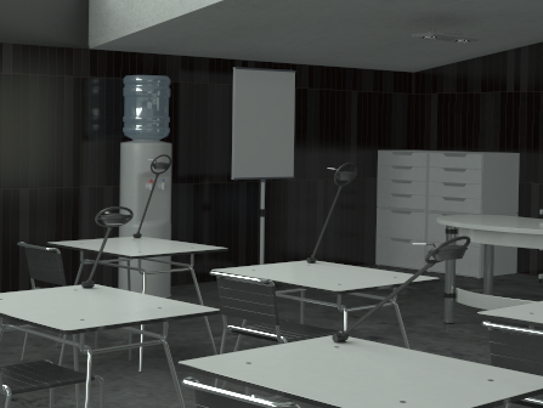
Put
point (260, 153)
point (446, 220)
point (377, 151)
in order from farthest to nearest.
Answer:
point (377, 151), point (260, 153), point (446, 220)

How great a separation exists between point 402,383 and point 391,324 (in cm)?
461

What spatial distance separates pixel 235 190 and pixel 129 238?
2.91m

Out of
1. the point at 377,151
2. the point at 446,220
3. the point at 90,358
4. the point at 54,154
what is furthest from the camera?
the point at 377,151

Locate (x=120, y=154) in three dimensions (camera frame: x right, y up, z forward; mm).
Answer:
(-1201, 394, 8571)

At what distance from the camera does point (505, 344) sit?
3.80 m

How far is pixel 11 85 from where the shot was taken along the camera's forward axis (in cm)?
809

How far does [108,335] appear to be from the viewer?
7049mm

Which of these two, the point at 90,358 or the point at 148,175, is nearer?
the point at 90,358

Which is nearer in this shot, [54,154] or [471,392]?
[471,392]

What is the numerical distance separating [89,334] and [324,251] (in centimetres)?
387

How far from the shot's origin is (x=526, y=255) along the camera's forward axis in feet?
34.0

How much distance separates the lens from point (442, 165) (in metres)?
10.3

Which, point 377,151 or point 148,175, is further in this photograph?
point 377,151

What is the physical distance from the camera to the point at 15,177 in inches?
321

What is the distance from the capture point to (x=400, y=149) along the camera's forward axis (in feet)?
36.7

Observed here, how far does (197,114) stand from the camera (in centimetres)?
933

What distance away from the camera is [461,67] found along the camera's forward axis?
10.8 meters

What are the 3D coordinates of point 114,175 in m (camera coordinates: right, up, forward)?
(-1.28, 0.23, 8.78)

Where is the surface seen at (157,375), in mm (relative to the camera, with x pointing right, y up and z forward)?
(-626, -939, 5937)

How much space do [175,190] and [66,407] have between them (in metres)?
4.12

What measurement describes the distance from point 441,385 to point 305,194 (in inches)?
288

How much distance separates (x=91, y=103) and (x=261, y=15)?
5.38 feet
